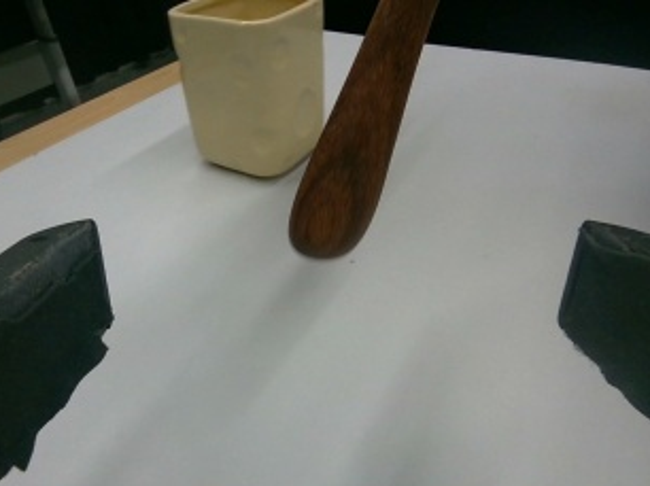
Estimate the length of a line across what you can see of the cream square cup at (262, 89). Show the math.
Physical span: about 9.8 cm
Edges: (183, 89), (323, 89)
Span in pixels = 323 - 183 = 140 px
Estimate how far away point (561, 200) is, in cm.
30.8
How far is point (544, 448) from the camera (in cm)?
18.4
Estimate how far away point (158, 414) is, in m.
0.202
